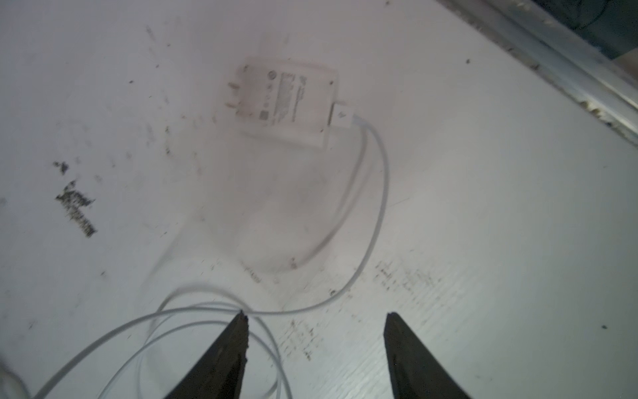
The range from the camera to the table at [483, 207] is 14.7 cm.
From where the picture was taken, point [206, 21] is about 17.1 cm away.
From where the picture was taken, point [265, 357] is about 16.8 cm away.
